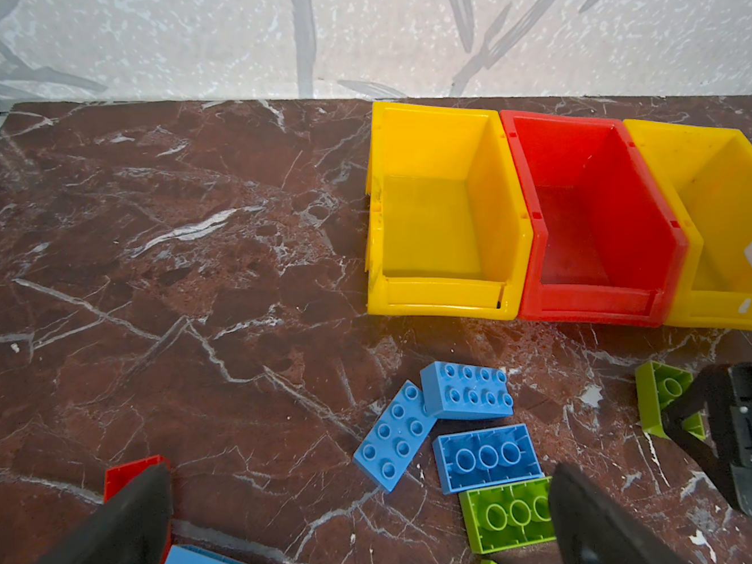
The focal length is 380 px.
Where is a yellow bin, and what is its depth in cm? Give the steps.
Pixel: (722, 189)
Edges: (701, 127), (741, 329)
Apparent span = √((741 − 701)² + (329 − 127)²) = 206 px
Physical span ≈ 18.3 cm
Distance from the camera = focal length × physical span ÷ apparent span = 380 × 18.3 ÷ 206 = 33.8 cm
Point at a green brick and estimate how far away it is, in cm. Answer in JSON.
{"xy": [506, 514], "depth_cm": 23.9}
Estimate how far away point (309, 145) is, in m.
0.43
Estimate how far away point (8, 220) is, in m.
0.35
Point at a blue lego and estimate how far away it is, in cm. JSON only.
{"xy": [487, 457], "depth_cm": 26.1}
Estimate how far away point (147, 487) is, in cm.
8.5
